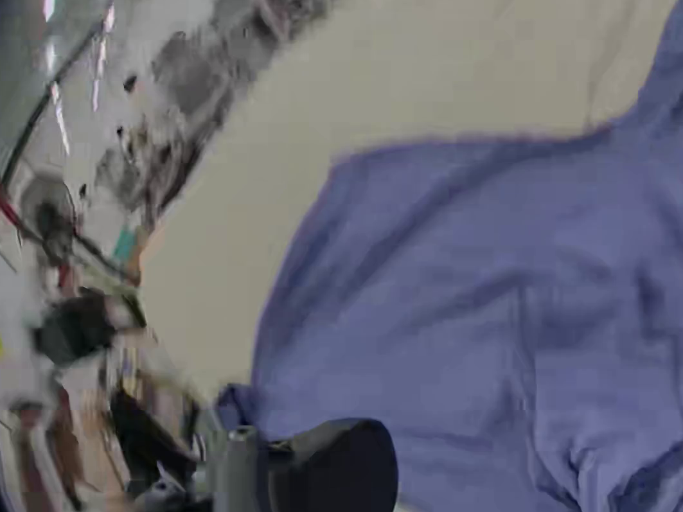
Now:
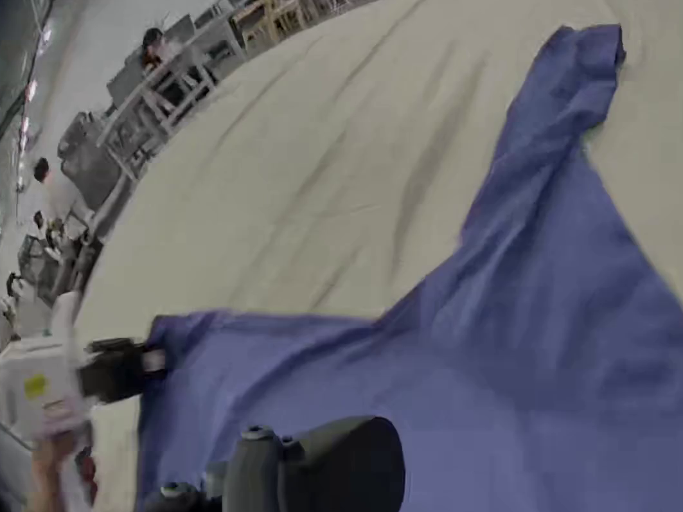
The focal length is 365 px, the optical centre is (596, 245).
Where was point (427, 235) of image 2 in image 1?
[623, 85]
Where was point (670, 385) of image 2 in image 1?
out of view
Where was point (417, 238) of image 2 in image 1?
[615, 86]
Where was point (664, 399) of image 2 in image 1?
out of view
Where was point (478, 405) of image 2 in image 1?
[668, 165]
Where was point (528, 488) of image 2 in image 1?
out of view
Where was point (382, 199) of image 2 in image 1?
[581, 64]
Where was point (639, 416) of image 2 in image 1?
out of view
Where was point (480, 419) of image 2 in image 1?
[670, 171]
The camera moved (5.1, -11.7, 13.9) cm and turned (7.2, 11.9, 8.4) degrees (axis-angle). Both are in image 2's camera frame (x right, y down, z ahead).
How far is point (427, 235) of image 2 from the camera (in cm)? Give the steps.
Match in image 1: (623, 85)
Lens distortion: too large to triangulate
Depth ≈ 25.1 cm
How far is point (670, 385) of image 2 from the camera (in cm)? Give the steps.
Match in image 1: out of view, so can't triangulate
Depth ≈ 17.9 cm
